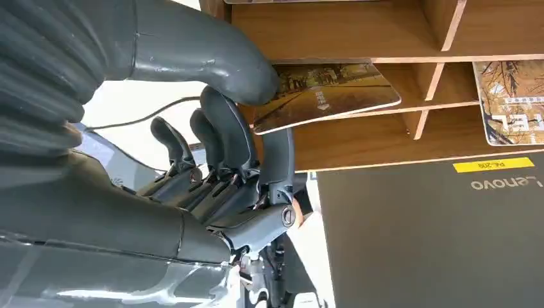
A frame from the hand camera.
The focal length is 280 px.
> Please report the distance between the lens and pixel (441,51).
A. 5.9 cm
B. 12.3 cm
B
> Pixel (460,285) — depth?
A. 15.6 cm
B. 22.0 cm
B
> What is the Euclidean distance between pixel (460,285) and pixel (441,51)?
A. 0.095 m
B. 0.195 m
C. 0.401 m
B
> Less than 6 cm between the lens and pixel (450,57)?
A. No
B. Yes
A
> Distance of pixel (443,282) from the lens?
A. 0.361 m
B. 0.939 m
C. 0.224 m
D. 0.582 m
C
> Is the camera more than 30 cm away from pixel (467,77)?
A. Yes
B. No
B
